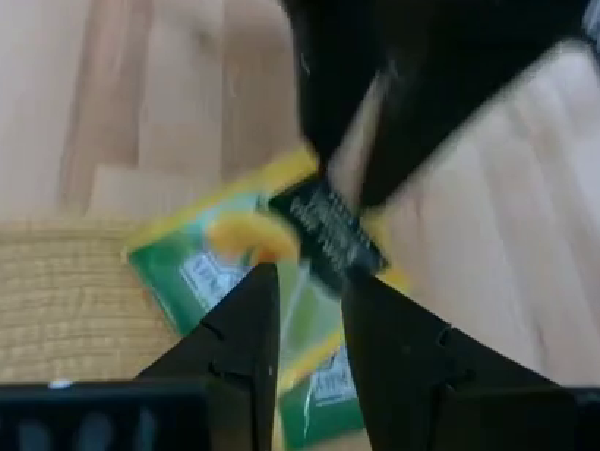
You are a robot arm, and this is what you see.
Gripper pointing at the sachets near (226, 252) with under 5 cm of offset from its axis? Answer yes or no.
yes
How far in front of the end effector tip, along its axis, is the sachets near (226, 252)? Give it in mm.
~36 mm
